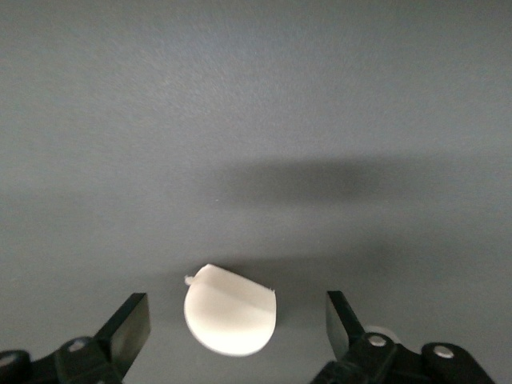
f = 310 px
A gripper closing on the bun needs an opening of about 2.5 inches.
